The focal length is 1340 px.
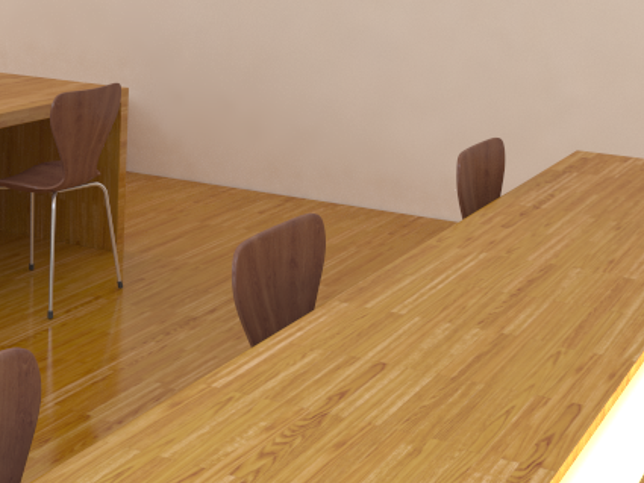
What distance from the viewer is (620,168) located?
3.77 metres

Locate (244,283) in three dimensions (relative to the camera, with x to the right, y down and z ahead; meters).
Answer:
(-0.14, 0.07, 2.35)

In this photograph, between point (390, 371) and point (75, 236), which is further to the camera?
point (75, 236)

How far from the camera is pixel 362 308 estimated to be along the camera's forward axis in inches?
92.3

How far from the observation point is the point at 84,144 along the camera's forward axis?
13.5 feet

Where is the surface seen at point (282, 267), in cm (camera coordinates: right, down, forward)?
(-7, 5, 252)

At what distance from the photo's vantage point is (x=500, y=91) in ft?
18.1

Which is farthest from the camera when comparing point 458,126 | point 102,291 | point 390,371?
point 458,126

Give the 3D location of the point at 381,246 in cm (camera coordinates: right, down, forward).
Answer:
(22, 2, 522)

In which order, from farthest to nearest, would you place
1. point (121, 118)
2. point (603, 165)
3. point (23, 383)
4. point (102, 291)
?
point (121, 118)
point (102, 291)
point (603, 165)
point (23, 383)

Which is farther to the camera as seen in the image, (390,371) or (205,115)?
(205,115)

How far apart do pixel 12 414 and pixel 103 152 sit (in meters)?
3.14

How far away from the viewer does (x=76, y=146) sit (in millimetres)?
4084

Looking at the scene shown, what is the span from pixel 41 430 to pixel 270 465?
5.55ft

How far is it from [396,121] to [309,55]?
48 cm

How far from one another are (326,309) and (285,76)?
3666 mm

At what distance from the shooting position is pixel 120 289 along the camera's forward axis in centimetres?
442

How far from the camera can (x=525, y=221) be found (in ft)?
10.1

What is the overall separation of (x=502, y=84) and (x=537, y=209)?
2.39 metres

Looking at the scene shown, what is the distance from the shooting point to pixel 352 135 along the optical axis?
5.82m

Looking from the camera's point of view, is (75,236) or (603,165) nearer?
(603,165)

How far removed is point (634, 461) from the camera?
1.84 m

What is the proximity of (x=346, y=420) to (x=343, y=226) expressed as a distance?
367cm
